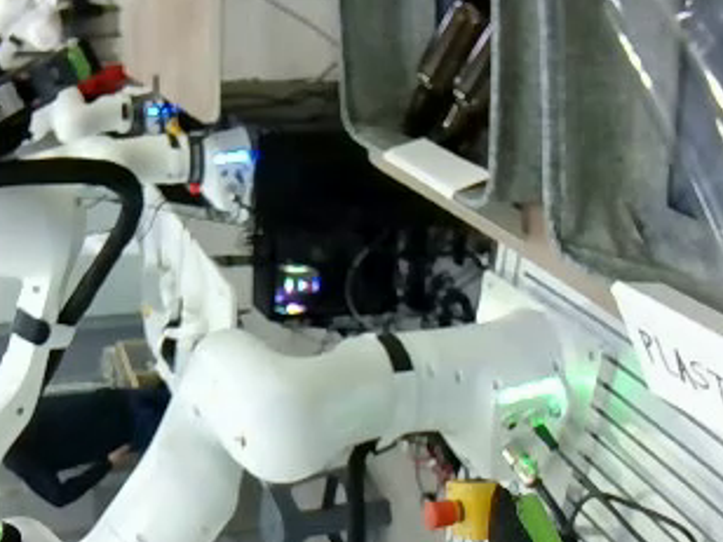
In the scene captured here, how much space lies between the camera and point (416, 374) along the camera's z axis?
91.6cm

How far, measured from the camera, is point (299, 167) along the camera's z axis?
78.91 inches

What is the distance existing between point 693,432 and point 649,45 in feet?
1.28

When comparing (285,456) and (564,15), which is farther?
(285,456)

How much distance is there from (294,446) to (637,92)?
480 millimetres

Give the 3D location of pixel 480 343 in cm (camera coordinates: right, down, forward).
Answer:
(13.4, 8.0, 95.3)

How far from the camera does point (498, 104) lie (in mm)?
623

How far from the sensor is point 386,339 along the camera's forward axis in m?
0.94

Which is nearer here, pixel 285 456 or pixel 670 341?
pixel 670 341

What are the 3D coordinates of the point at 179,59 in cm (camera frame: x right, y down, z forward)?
(-44.2, -53.2, 206.6)

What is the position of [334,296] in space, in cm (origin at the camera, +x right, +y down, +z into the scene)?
(-9.1, 8.8, 294.8)

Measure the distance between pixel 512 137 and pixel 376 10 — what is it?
291 millimetres

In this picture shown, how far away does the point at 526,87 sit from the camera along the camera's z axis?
2.048 ft

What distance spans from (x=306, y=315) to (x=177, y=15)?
129.8 centimetres

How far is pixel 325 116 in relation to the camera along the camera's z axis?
6.869ft

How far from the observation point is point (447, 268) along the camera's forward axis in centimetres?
280.9

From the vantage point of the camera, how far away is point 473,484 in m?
1.07

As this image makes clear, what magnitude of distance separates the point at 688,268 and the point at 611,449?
37.7 centimetres

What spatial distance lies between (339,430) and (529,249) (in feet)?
0.96

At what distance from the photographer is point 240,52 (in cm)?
203.8
